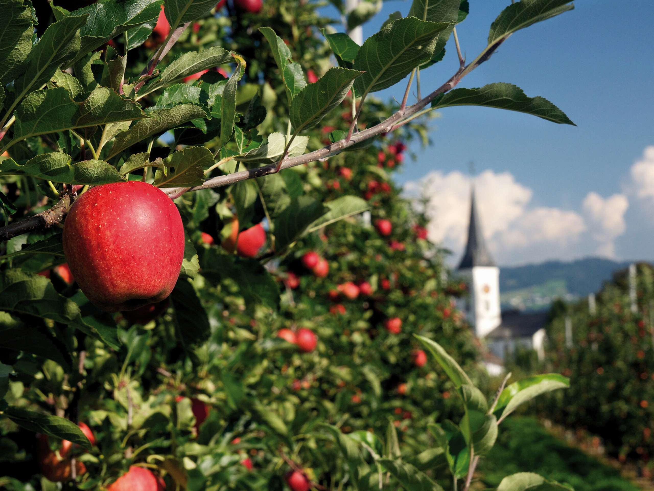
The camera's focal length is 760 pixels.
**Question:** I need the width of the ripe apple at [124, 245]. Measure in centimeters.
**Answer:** 7.7 centimeters

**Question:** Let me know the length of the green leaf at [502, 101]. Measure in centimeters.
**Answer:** 8.4 centimeters

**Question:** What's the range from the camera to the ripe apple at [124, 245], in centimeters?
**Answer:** 46.3 centimeters

